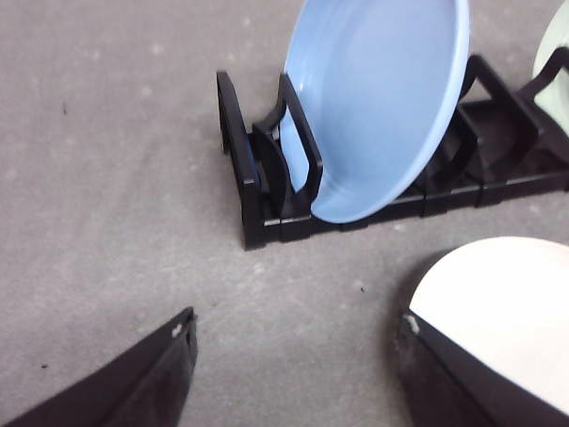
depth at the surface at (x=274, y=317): 30.5 cm.
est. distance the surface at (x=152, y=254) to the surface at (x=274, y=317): 10.7 cm.
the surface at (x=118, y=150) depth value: 39.4 cm.
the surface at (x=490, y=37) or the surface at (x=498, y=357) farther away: The surface at (x=490, y=37).
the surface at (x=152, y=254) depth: 33.2 cm.
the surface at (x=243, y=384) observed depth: 27.7 cm.
